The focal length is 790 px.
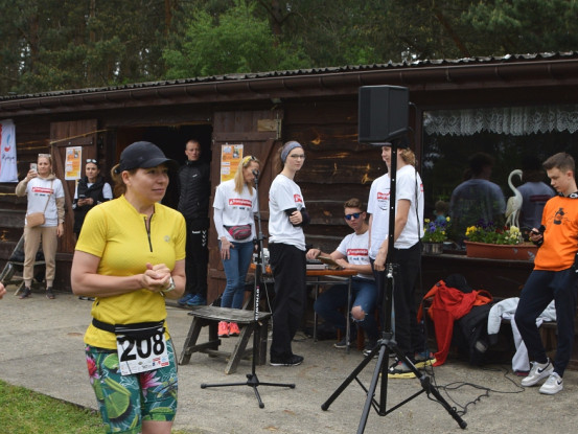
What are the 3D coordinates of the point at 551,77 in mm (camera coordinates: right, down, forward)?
(2363, -1252, 7102)

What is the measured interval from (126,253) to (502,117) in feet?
18.1

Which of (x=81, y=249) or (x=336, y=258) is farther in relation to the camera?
(x=336, y=258)

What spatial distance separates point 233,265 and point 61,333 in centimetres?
213

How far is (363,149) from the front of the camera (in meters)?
8.61

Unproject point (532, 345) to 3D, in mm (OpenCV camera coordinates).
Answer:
(2060, 1087, 6678)

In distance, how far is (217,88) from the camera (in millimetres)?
9421

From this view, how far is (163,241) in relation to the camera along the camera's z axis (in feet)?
11.8

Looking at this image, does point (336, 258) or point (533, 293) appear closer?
point (533, 293)

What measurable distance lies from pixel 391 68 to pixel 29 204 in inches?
228

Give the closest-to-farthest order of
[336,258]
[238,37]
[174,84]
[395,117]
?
[395,117], [336,258], [174,84], [238,37]

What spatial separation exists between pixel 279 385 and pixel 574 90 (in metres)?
3.89

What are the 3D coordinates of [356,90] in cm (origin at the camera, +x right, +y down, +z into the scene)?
(73, -135, 845)

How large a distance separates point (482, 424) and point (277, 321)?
7.34 ft

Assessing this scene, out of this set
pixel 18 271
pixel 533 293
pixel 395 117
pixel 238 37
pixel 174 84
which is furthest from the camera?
pixel 238 37

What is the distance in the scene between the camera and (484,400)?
19.9ft

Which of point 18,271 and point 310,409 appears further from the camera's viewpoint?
point 18,271

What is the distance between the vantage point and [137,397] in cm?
334

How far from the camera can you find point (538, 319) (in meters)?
6.88

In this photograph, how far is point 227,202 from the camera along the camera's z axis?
7.93 m

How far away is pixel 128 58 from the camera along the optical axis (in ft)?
90.5

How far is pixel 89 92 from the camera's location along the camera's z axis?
11.0 m

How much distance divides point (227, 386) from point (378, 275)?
1653 millimetres
